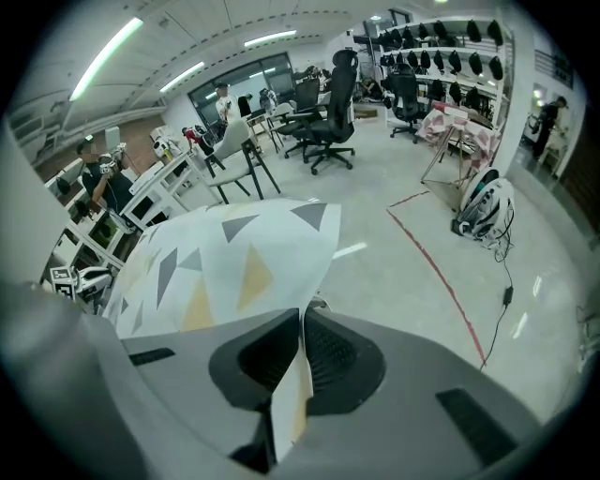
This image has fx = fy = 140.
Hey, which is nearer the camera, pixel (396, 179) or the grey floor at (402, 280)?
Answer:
grey floor at (402, 280)
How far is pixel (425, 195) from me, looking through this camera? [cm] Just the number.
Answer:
98.3
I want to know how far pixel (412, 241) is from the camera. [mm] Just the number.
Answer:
818
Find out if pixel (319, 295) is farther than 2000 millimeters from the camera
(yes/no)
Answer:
No.
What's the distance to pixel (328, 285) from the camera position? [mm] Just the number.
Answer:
823
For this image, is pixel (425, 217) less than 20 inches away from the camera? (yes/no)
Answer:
No.
